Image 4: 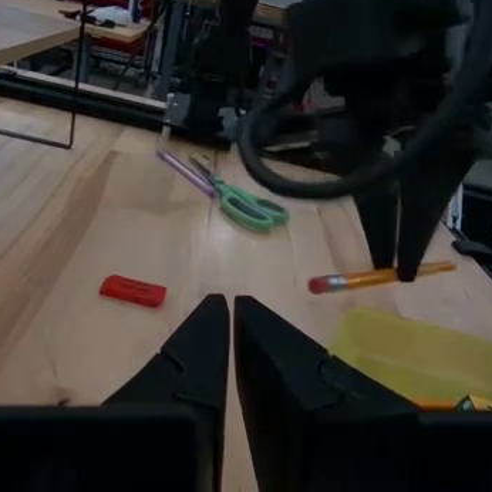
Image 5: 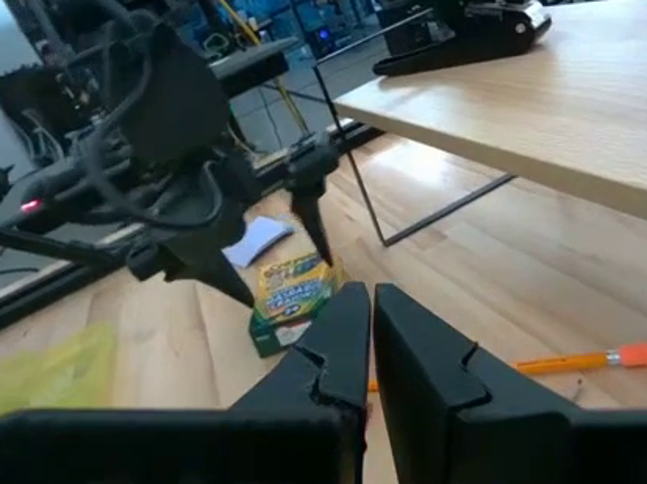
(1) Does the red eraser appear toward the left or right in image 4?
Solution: Left.
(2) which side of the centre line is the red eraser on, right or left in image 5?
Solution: Right.
